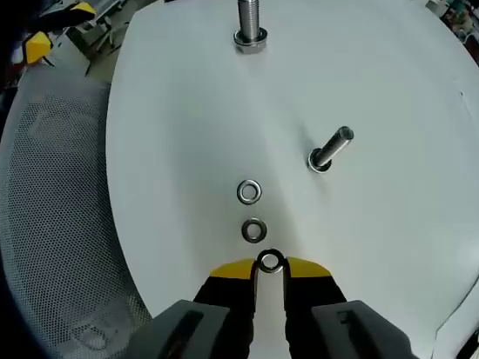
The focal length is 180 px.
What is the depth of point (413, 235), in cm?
13.6
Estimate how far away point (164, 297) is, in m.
0.128
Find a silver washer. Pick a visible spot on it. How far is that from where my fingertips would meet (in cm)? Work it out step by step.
Where the fingertips would meet: at (279, 253), depth ≈ 12.8 cm
Silver washer: at (247, 183), depth ≈ 14.5 cm
Ahead = object depth − fingertip depth = 14.5 − 12.8 = 1.7 cm
Right of the fingertips ≈ -2.4 cm
Down from the fingertips ≈ -5.2 cm
Distance = √(ahead² + right² + down²) = √(1.7² + (-2.4)² + (-5.2)²) = 6.0 cm
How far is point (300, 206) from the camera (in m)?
0.143
